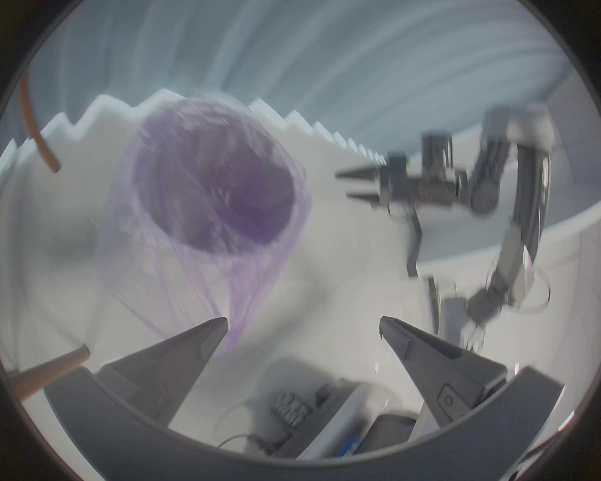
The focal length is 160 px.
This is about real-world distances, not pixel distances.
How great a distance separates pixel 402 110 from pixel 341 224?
0.88 m

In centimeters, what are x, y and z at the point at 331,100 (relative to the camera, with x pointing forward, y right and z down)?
(60.1, 14.7, -65.7)

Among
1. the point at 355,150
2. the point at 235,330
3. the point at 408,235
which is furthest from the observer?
the point at 408,235

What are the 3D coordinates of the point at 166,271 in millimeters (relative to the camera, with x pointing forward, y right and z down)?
(280, -284, 64)

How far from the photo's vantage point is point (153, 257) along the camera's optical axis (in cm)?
26.8

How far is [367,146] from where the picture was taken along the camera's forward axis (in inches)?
47.13

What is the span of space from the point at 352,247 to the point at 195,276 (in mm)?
661

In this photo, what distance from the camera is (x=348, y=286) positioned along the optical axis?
673 millimetres

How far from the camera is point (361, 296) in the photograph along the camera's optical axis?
0.72 metres

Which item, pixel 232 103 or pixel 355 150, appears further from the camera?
pixel 355 150

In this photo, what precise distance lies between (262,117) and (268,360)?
0.86 m

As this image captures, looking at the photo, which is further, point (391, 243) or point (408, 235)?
point (408, 235)

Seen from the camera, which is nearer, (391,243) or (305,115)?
(305,115)

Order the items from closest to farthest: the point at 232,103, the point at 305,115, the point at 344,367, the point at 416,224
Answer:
the point at 232,103
the point at 344,367
the point at 305,115
the point at 416,224

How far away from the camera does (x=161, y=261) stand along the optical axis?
27.7 centimetres

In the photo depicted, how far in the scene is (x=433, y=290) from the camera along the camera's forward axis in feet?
6.16

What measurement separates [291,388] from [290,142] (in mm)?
916

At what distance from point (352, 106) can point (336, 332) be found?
1.06 metres

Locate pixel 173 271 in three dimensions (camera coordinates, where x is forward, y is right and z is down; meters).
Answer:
(0.291, -0.272, 0.065)

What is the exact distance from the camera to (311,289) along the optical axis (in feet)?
1.74

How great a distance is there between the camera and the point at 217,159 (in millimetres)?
211

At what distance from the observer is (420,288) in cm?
159.0

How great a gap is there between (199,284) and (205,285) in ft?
0.05
